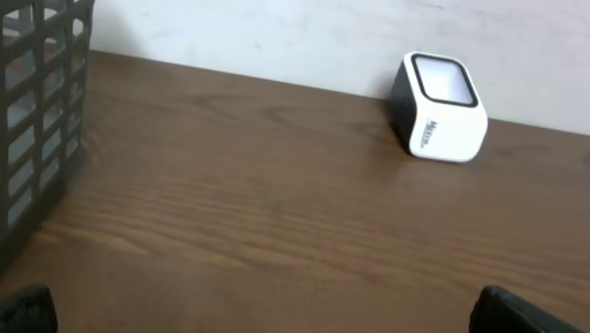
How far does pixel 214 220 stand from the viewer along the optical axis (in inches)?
13.76

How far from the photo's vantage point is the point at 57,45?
0.805 ft

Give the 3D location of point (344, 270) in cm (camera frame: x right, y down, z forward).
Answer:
(3.7, 7.9, 34.0)

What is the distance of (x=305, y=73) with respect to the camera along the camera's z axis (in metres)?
0.616

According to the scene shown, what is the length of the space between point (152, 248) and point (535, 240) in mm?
352

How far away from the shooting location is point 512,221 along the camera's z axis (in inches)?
17.75

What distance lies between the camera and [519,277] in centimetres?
38.3

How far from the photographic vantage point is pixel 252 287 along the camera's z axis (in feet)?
1.000

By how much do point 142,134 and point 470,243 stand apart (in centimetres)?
32.5

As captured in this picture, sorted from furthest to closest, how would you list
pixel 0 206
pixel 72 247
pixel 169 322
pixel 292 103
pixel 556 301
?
pixel 292 103 → pixel 556 301 → pixel 72 247 → pixel 169 322 → pixel 0 206

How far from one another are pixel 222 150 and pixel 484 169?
1.011 feet

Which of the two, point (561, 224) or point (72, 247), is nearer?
point (72, 247)

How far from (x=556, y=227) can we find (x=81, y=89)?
45.9 cm

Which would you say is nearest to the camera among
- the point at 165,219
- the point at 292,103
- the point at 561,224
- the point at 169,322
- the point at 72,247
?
the point at 169,322

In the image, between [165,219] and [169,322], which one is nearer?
[169,322]

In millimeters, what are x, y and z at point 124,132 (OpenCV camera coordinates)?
(-168, -33, 418)

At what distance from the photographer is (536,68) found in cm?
63.6

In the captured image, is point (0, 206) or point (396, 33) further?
point (396, 33)

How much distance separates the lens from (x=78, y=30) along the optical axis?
27.6cm

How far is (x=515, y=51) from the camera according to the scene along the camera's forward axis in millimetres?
619

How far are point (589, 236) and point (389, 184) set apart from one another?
0.205 m

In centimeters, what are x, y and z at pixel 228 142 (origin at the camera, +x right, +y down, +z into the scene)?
(-7.0, -2.5, 44.8)

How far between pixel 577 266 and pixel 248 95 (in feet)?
1.262
